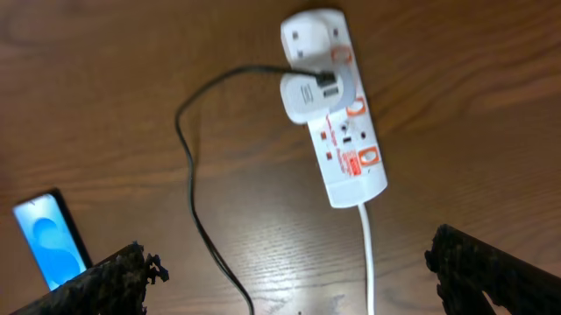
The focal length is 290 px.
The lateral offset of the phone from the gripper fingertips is 31.7 centimetres to the left.
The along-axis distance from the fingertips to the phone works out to 23.7 centimetres.
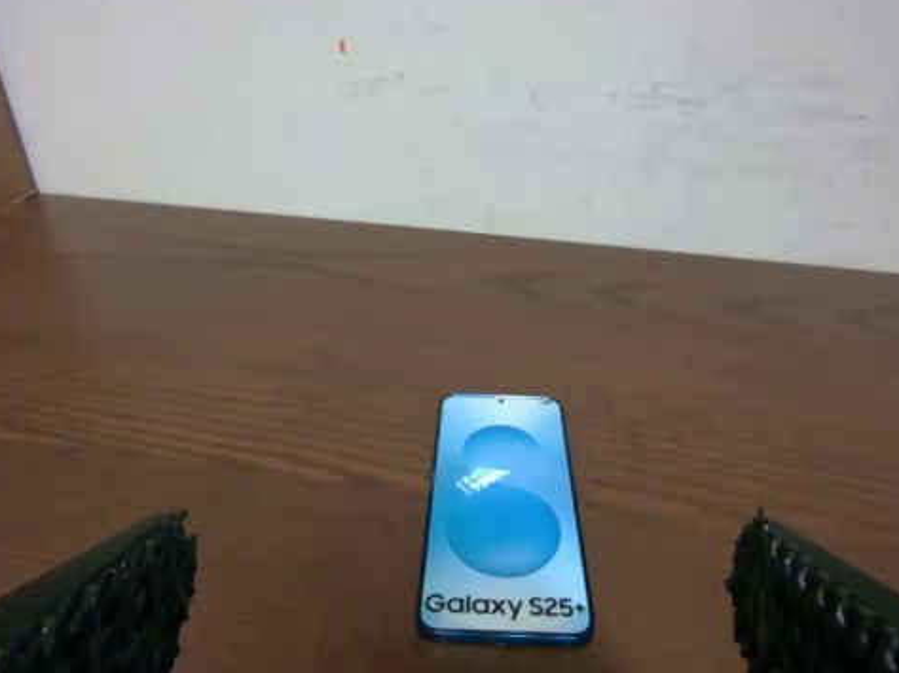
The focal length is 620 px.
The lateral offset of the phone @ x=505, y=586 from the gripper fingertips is 1.7 centimetres to the right.
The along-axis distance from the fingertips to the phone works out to 12.3 centimetres.
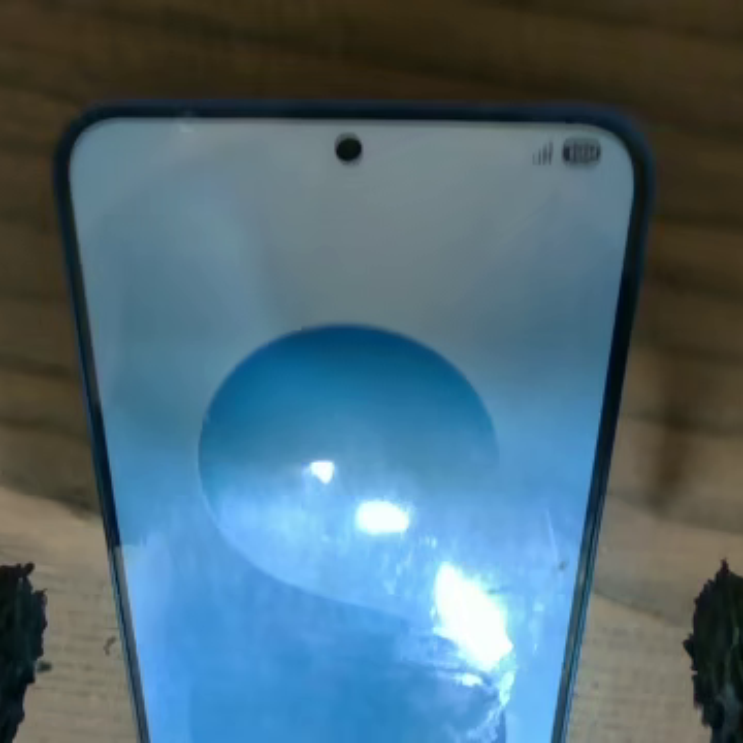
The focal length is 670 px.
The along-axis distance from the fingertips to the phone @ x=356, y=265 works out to 1.6 centimetres.
